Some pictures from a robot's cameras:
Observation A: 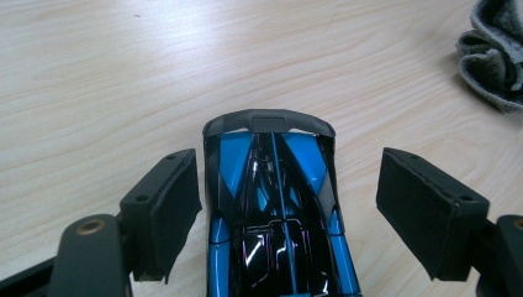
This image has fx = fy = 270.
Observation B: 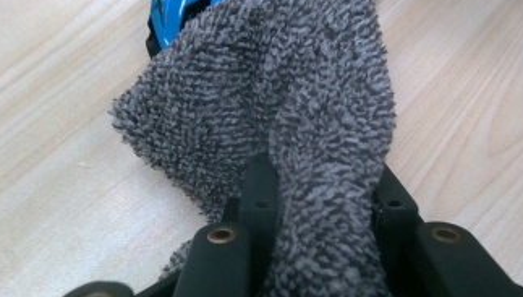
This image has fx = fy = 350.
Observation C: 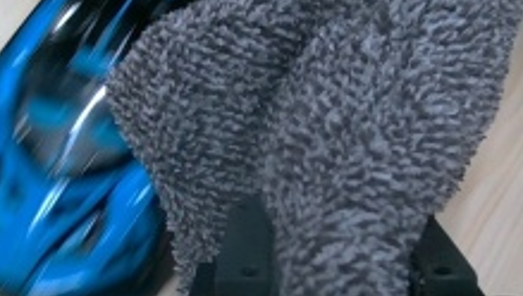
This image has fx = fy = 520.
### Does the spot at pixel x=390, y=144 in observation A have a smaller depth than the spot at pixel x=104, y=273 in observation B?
no

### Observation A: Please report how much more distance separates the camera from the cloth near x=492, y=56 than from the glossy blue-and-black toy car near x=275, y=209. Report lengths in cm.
roughly 9.2 centimeters

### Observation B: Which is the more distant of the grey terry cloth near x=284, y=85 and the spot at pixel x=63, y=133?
the spot at pixel x=63, y=133

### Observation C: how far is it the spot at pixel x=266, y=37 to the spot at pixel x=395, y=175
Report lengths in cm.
roughly 3.1 centimeters

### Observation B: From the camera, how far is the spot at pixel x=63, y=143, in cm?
roughly 13.1 centimeters

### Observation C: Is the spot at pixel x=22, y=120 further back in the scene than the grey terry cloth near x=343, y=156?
yes

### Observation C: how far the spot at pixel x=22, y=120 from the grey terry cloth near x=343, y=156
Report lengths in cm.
roughly 10.5 centimeters

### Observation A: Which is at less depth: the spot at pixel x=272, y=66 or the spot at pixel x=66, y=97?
the spot at pixel x=66, y=97

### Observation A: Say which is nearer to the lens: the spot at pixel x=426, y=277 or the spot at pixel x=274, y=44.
the spot at pixel x=426, y=277

